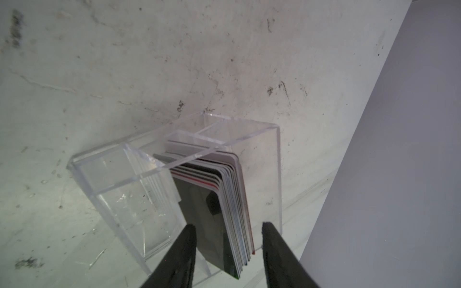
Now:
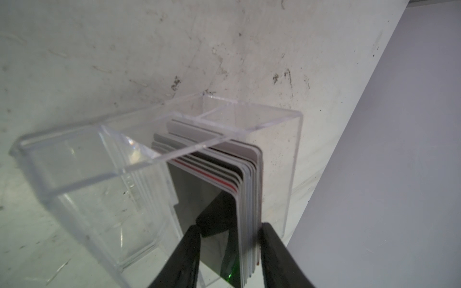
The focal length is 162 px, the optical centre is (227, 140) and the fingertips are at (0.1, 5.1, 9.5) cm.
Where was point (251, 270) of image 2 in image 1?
[246, 258]
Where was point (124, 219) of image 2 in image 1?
[145, 217]
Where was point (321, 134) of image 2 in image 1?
[327, 137]
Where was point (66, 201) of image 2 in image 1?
[102, 201]
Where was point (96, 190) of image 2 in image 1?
[123, 194]
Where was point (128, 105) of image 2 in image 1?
[144, 127]
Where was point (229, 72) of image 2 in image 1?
[225, 91]
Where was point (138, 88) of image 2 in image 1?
[151, 113]
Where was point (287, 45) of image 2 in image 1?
[278, 61]
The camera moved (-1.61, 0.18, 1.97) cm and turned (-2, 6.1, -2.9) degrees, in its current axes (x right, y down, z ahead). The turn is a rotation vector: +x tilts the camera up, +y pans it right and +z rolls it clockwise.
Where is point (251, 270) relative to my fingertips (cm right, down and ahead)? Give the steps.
Match in image 1: (246, 258)
Lens distortion: small
With the camera's turn undone = (246, 258) rotated by (2, -6.1, 2.9) degrees = (223, 249)
Shift in x = 223 - 251 = -28 px
Pixels from centre = 223 - 227 = -4 px
Depth = (focal length * move right - pixels from centre * move ahead) / shift = (162 * (-1.61) - (-4) * 1.97) / (-28) = (-260.82 - (-7.88)) / (-28) = -252.94 / (-28) = 9.0 cm
Right of the camera ≈ 1.4 cm
Down from the camera ≈ 6.8 cm
From the fingertips = (right, down, depth) - fingertips = (1.4, 6.8, 9.0) - (0.1, 5.1, 9.5) = (1.3, 1.7, -0.5) cm
Is that point where the fingertips would close? maybe
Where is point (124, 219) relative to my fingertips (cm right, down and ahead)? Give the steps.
Match in image 1: (145, 217)
Lens distortion: small
With the camera's turn undone = (145, 217) rotated by (2, -6.1, 2.9) degrees = (120, 210)
Shift in y = 210 - 219 = -9 px, too small to triangulate
Estimated depth ≈ 11.3 cm
Right of the camera ≈ -7.2 cm
Down from the camera ≈ 5.2 cm
From the fingertips = (right, down, depth) - fingertips = (-7.2, 5.2, 11.3) - (0.1, 5.1, 9.5) = (-7.3, 0.1, 1.8) cm
Is that point where the fingertips would close? no
